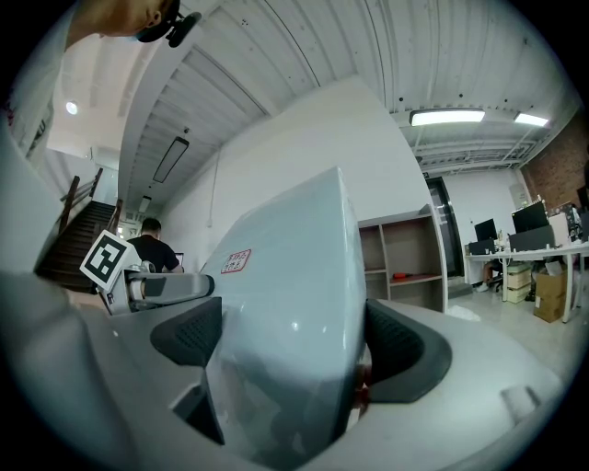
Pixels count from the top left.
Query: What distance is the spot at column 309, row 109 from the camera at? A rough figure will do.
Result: Its depth is about 42in.
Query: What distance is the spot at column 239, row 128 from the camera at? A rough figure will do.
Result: Its depth is about 62in.
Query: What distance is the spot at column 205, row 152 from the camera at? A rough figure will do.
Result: Its depth is about 73in.
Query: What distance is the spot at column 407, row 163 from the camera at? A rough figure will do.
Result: Its depth is about 26in.
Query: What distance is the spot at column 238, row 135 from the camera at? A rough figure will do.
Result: Its depth is about 62in.
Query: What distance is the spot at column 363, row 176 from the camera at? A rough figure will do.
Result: Its depth is about 31in.
